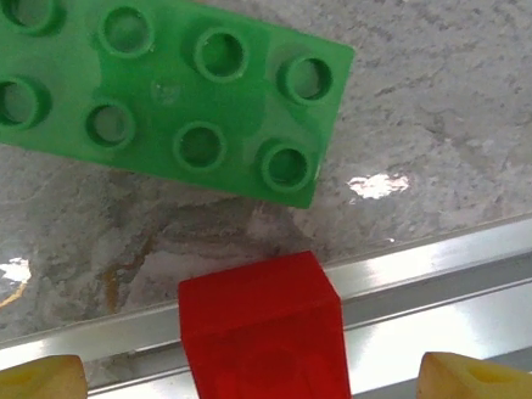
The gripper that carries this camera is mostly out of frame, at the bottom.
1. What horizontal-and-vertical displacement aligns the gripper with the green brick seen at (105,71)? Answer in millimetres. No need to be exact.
25 mm left, 56 mm up
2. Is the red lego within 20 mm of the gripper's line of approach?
yes
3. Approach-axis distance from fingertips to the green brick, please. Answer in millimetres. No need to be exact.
15 mm
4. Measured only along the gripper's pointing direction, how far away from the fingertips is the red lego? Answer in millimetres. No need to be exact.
5 mm
